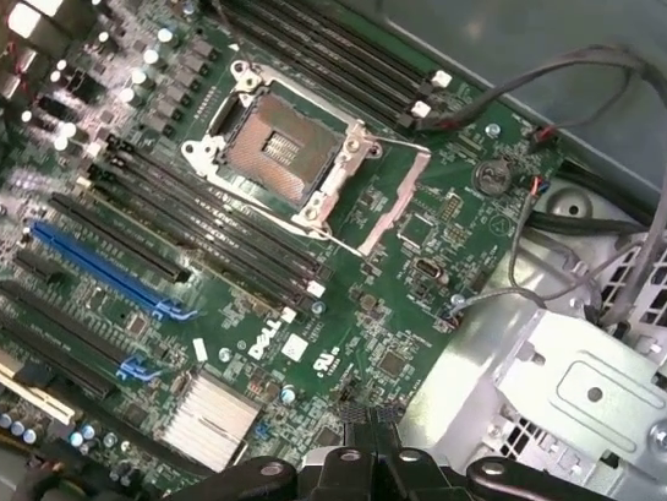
1. I'm curious how wide the silver heatsink is.
(A) 6.0in
(B) 0.8in
(C) 3.1in
(D) 1.6in
D
